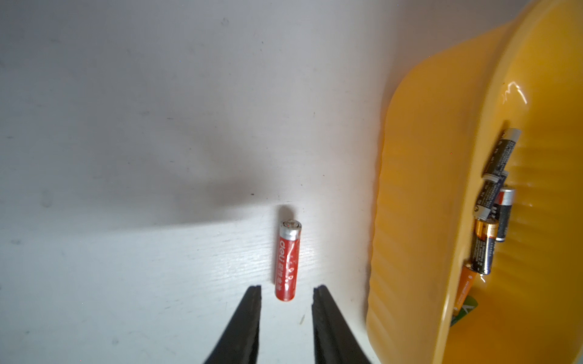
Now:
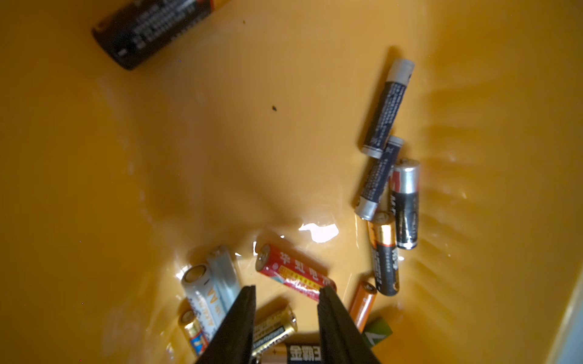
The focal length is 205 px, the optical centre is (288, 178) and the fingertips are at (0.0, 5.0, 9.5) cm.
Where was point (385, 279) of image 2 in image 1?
[485, 262]
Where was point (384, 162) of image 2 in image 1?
[497, 185]
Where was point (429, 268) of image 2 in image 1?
[511, 256]
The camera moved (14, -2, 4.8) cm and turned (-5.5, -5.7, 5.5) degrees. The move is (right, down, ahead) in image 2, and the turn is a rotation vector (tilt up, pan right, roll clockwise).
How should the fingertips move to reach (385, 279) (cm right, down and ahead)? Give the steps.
In image 1: (485, 262)
Lens distortion: small
With the camera's turn undone = (485, 262) rotated by (5.5, 5.7, -5.5) degrees = (528, 226)
Shift in x = 528 − 385 = 143 px
Pixels from centre = 528 − 288 = 240 px
Depth = (focal length × move right − pixels from centre × move ahead) / shift = (205 × 14 − 240 × 4.8) / 143 = (2870 − 1152) / 143 = 1718 / 143 = 12.0 cm
Right of the camera ≈ 5.7 cm
Down from the camera ≈ 5.6 cm
From the fingertips = (right, down, depth) − fingertips = (5.7, 5.6, 12.0) − (0.0, 5.0, 9.5) = (5.7, 0.6, 2.5) cm
Between the fingers? no
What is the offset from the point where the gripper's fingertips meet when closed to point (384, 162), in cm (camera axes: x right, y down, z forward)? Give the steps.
In image 1: (497, 185)
Lens distortion: small
With the camera's turn undone = (497, 185) rotated by (5.5, 5.7, -5.5) degrees = (544, 141)
Shift in x = 544 − 384 = 160 px
Pixels from centre = 544 − 288 = 256 px
Depth = (focal length × move right − pixels from centre × move ahead) / shift = (205 × 14 − 256 × 4.8) / 160 = (2870 − 1228.8) / 160 = 1641.2 / 160 = 10.3 cm
Right of the camera = (x − centre x) × depth / focal length = (384 − 288) × 10.3 / 205 = 4.8 cm
Down from the camera = (y − centre y) × depth / focal length = (162 − 178) × 10.3 / 205 = -0.8 cm
From the fingertips = (right, down, depth) − fingertips = (4.8, -0.8, 10.3) − (0.0, 5.0, 9.5) = (4.8, -5.8, 0.8) cm
Between the fingers? no
